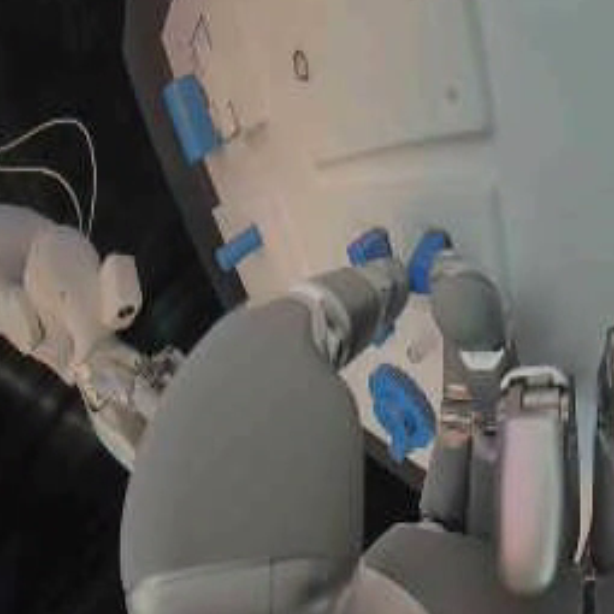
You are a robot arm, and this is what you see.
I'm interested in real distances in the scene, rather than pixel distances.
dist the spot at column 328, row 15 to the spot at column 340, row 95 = 3 centimeters.
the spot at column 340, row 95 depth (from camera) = 14 centimeters.
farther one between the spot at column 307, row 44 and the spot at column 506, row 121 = The spot at column 307, row 44.
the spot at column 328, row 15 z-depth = 12 centimeters.
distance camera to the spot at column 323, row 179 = 18 centimeters.
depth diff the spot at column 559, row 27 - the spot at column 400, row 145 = -6 centimeters.
